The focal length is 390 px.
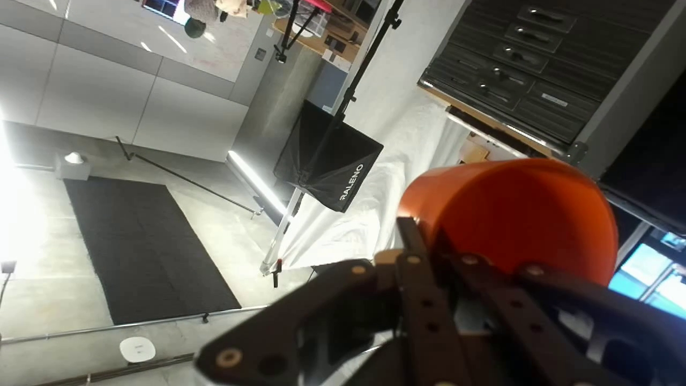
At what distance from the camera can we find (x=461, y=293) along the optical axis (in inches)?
4.81

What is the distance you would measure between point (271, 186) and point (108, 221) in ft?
5.523

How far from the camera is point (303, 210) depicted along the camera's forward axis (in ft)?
7.549

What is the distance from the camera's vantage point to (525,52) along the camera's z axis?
144.8 cm

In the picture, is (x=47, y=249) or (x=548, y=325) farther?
(x=47, y=249)

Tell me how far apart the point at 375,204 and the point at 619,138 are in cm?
114.6

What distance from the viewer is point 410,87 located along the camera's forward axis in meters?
1.894

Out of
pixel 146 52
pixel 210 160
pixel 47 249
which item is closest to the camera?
pixel 47 249

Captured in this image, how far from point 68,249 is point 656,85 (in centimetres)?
340.5

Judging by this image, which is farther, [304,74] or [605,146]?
[304,74]

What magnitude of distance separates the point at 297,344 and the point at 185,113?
4784 millimetres

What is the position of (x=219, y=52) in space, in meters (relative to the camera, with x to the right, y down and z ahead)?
(-1.351, -1.549, 4.257)

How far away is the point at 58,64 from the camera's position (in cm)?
360.7

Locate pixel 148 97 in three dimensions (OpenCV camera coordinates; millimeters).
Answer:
(-2060, -1033, 4145)

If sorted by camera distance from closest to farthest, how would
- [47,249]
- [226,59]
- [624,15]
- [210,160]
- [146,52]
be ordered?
[624,15] < [47,249] < [146,52] < [226,59] < [210,160]

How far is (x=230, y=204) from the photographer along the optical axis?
4.189 m

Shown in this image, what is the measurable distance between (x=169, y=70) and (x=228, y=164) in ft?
4.319

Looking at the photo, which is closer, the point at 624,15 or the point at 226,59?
the point at 624,15

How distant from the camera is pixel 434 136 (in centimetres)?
202.1

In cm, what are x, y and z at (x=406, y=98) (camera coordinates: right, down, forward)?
(30.4, -47.3, 191.8)

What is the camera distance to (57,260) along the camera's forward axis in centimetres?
261.2

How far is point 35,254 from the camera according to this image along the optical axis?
256.3 centimetres

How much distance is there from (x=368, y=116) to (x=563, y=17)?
86.9cm
